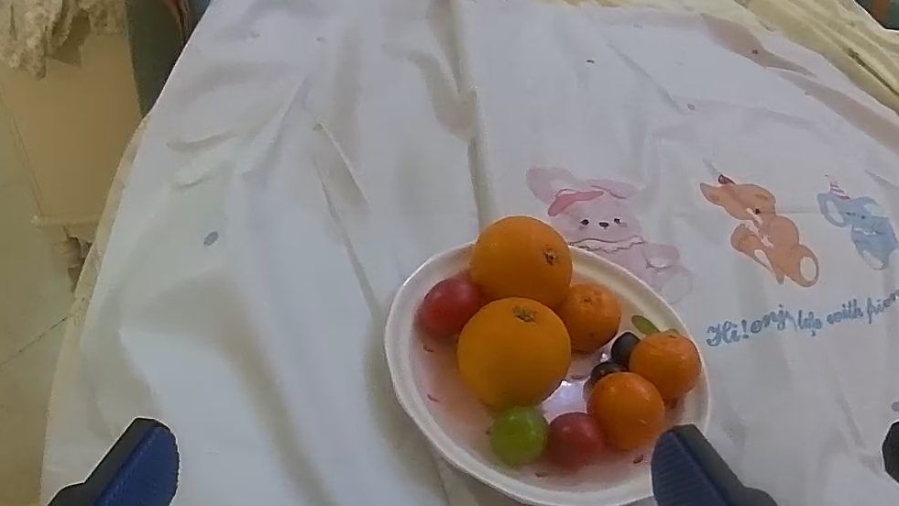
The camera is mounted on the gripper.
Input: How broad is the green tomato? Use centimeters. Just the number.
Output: 3.1
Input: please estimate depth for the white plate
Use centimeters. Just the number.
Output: 29.1
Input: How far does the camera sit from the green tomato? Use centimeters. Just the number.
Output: 26.9
